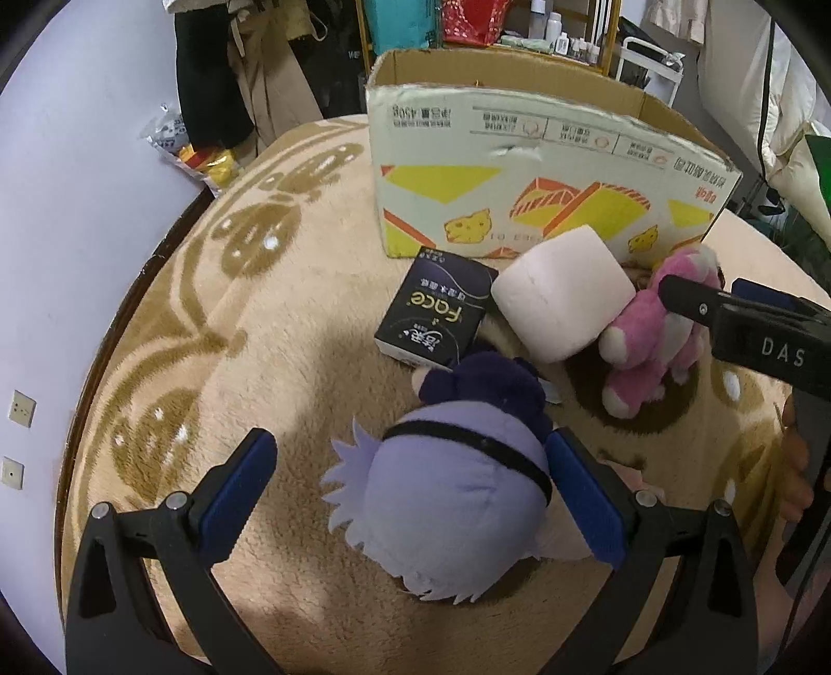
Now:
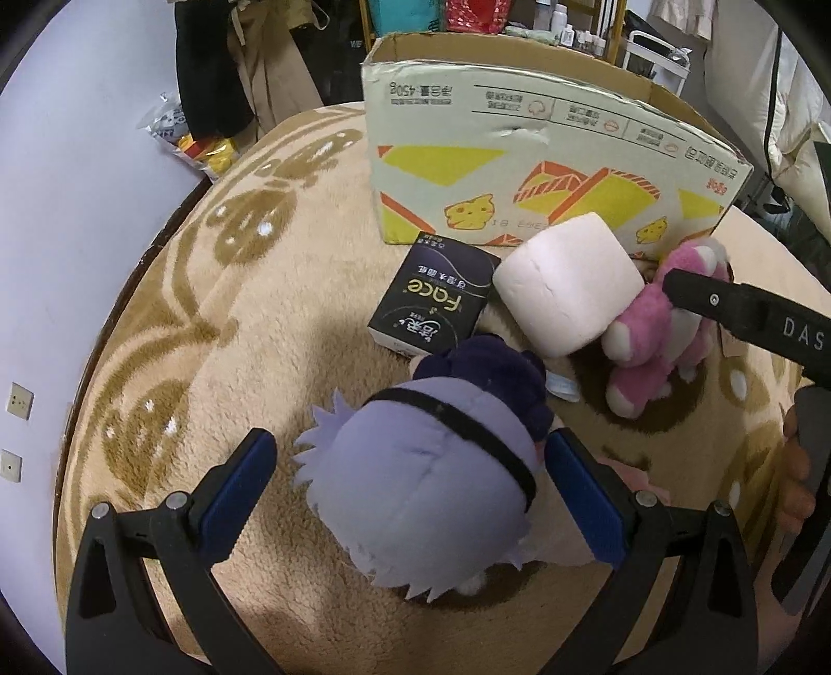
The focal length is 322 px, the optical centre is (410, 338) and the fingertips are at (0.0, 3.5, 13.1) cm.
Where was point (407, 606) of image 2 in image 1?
[415, 603]
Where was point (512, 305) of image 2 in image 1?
[510, 315]
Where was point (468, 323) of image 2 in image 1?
[468, 333]
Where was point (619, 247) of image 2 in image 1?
[610, 258]
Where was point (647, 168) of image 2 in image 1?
[637, 180]
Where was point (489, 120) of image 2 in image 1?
[486, 140]
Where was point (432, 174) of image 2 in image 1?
[433, 192]
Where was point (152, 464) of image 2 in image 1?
[163, 470]
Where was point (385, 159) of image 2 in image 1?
[387, 178]
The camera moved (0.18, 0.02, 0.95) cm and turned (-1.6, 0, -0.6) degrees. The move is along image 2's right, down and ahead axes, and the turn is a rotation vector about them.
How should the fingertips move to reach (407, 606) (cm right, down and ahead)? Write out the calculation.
Match in image 1: (415, 603)
Lens distortion: too large to triangulate
Depth ~ 11.4 cm
Right of the camera ~ -0.1 cm
Down from the camera ~ 12.9 cm
Offset = (right, down, depth) - fingertips = (-0.1, 12.9, 11.4) - (0.0, 3.5, 13.1) = (-0.1, 9.4, -1.7) cm
Would closing now pinch that exact spot? no
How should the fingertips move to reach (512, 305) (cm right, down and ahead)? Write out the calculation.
Match in image 1: (510, 315)
Lens distortion: small
Corrected for the turn = (510, 315) rotated by (1.6, 0, 0.6) degrees = (511, 307)
Parallax in y = 307 - 305 = 2 px, too small to triangulate
Depth ~ 13.9 cm
Right of the camera ~ 4.6 cm
Down from the camera ~ -1.5 cm
Offset = (right, down, depth) - fingertips = (4.6, -1.5, 13.9) - (0.0, 3.5, 13.1) = (4.6, -5.0, 0.8) cm
Would closing now pinch that exact spot? no
